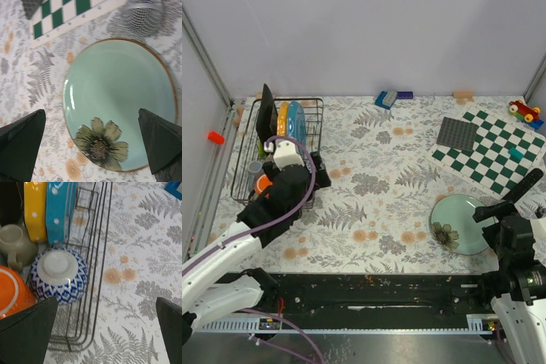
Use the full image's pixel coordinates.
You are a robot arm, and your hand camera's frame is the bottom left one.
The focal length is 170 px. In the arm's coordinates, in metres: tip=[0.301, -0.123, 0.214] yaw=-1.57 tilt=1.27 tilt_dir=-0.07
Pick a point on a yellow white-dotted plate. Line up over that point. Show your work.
Yellow white-dotted plate: pixel (35, 209)
Going straight down, the gripper lands at: (83, 327)
Offset right in the image ~ -0.089 m
Offset up in the image ~ 0.143 m
Image right, in the arm's axes = (cos(yaw), sin(yaw)) = (cos(-1.57), sin(-1.57)) = (0.001, -1.000)
Image up, in the arm's axes = (-sin(yaw), cos(yaw)) = (1.000, 0.001)
Move = offset right * image right + offset up * image up = -0.089 * (0.001, -1.000) + 0.143 * (1.000, 0.001) = (0.143, 0.089) m
New position = tip + move = (0.301, -0.123) + (0.143, 0.089) = (0.444, -0.034) m
Distance to move = sqrt(0.143**2 + 0.089**2) = 0.168 m
Lined up already (within 0.02 m)? 0.168 >= 0.02, so no
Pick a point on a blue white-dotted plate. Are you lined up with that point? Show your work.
Blue white-dotted plate: pixel (57, 209)
Going straight down, the gripper lands at: (83, 327)
Offset right in the image ~ -0.059 m
Offset up in the image ~ 0.145 m
Image right, in the arm's axes = (cos(yaw), sin(yaw)) = (cos(-1.57), sin(-1.57)) = (0.001, -1.000)
Image up, in the arm's axes = (-sin(yaw), cos(yaw)) = (1.000, 0.001)
Move = offset right * image right + offset up * image up = -0.059 * (0.001, -1.000) + 0.145 * (1.000, 0.001) = (0.145, 0.059) m
New position = tip + move = (0.301, -0.123) + (0.145, 0.059) = (0.446, -0.064) m
Distance to move = sqrt(0.145**2 + 0.059**2) = 0.157 m
Lined up (within 0.02 m)? 0.157 >= 0.02, so no
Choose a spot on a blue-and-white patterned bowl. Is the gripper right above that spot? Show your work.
Blue-and-white patterned bowl: pixel (59, 276)
Going straight down, the gripper lands at: (83, 327)
Offset right in the image ~ -0.050 m
Offset up in the image ~ 0.072 m
Image right, in the arm's axes = (cos(yaw), sin(yaw)) = (cos(-1.57), sin(-1.57)) = (0.001, -1.000)
Image up, in the arm's axes = (-sin(yaw), cos(yaw)) = (1.000, 0.001)
Move = offset right * image right + offset up * image up = -0.050 * (0.001, -1.000) + 0.072 * (1.000, 0.001) = (0.072, 0.050) m
New position = tip + move = (0.301, -0.123) + (0.072, 0.050) = (0.373, -0.073) m
Distance to move = sqrt(0.072**2 + 0.050**2) = 0.088 m
Lined up (within 0.02 m)? 0.088 >= 0.02, so no
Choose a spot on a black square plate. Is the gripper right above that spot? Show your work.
Black square plate: pixel (3, 199)
Going straight down, the gripper lands at: (83, 327)
Offset right in the image ~ -0.146 m
Offset up in the image ~ 0.178 m
Image right, in the arm's axes = (cos(yaw), sin(yaw)) = (cos(-1.57), sin(-1.57)) = (0.001, -1.000)
Image up, in the arm's axes = (-sin(yaw), cos(yaw)) = (1.000, 0.001)
Move = offset right * image right + offset up * image up = -0.146 * (0.001, -1.000) + 0.178 * (1.000, 0.001) = (0.178, 0.146) m
New position = tip + move = (0.301, -0.123) + (0.178, 0.146) = (0.479, 0.023) m
Distance to move = sqrt(0.178**2 + 0.146**2) = 0.230 m
Lined up (within 0.02 m)? 0.230 >= 0.02, so no
